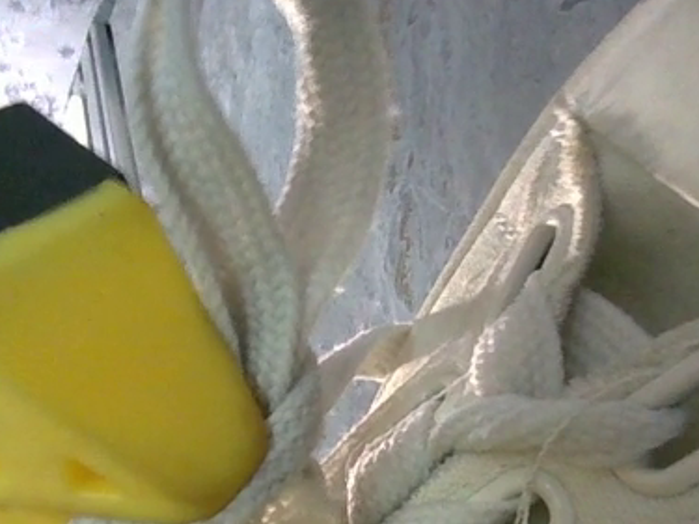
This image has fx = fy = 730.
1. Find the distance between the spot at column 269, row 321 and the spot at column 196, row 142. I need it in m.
around 0.022 m
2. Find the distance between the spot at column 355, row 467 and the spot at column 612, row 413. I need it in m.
around 0.041 m
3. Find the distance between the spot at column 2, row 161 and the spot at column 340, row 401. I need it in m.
around 0.163 m
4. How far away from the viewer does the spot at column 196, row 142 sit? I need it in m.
around 0.080 m
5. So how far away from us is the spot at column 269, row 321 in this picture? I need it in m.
around 0.084 m
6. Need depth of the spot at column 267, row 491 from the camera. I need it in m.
around 0.081 m
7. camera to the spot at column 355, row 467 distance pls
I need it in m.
around 0.108 m
